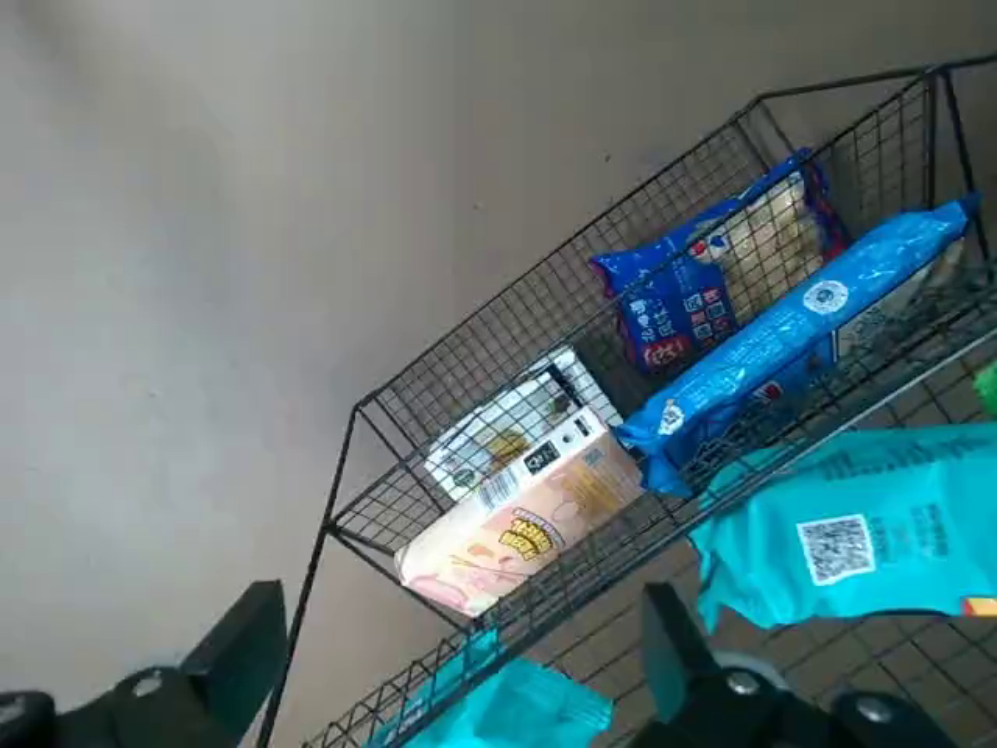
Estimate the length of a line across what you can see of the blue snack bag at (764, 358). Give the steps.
Actual span ≈ 20.6 cm
Edge pixels: (648, 465), (925, 212)
Span in pixels = √((925 − 648)² + (465 − 212)²) = 375 px
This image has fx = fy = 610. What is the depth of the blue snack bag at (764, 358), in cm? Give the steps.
Distance from the camera = focal length × actual span / span in pixels = 610 × 20.6 / 375 = 33.5 cm
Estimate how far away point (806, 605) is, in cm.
15.0
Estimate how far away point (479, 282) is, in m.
0.538
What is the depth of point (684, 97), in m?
0.504
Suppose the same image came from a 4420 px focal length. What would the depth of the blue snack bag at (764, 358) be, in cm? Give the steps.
Distance from the camera = focal length × actual span / span in pixels = 4420 × 20.6 / 375 = 242.8 cm
